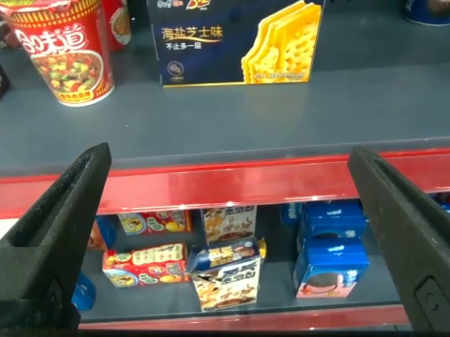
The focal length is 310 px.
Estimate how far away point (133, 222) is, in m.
0.633
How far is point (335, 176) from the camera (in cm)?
26.0
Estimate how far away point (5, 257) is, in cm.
7.5
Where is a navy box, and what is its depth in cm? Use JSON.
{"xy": [235, 42], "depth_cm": 29.8}
